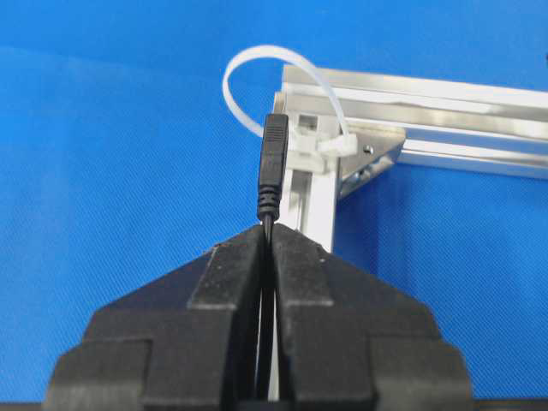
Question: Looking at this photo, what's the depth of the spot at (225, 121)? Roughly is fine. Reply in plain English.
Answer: I'd estimate 26 centimetres.

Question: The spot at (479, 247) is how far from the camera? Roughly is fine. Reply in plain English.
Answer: It's 23 centimetres away.

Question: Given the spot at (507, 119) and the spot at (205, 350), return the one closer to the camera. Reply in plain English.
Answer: The spot at (205, 350) is in front.

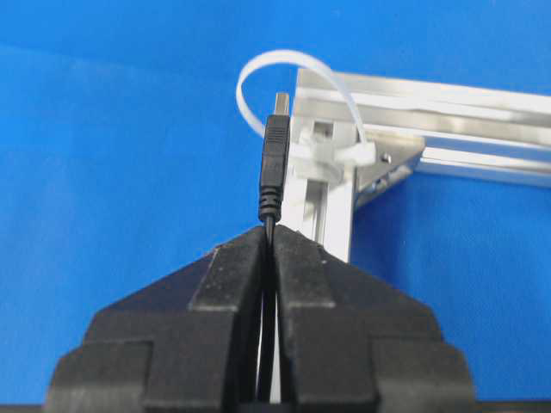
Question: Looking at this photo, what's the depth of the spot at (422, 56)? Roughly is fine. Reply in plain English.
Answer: I'd estimate 28 centimetres.

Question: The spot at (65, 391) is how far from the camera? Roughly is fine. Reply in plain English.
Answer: It's 7 centimetres away.

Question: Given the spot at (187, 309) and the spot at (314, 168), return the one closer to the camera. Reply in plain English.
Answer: The spot at (187, 309) is in front.

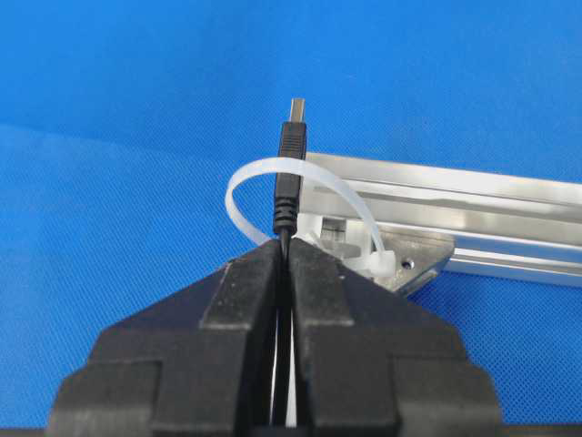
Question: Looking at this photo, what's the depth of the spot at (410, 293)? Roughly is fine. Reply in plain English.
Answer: I'd estimate 21 centimetres.

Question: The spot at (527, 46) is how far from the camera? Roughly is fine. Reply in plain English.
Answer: It's 27 centimetres away.

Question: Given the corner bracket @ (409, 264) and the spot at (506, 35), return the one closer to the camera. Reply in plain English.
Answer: The corner bracket @ (409, 264) is in front.

